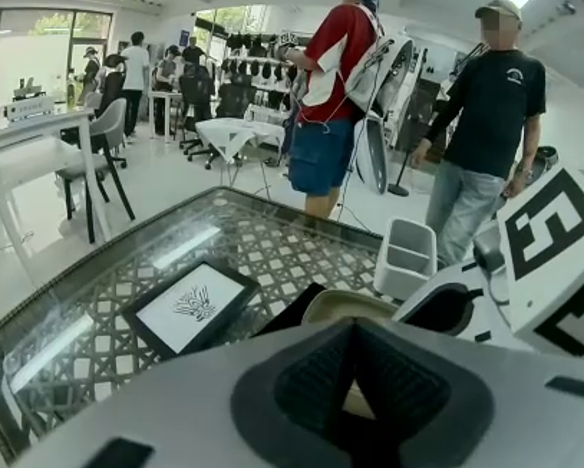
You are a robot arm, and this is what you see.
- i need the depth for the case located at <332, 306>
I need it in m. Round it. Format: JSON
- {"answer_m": 0.3}
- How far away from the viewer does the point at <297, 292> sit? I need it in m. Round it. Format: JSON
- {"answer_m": 0.3}
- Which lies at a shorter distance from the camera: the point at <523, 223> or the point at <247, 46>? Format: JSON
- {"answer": "point at <523, 223>"}
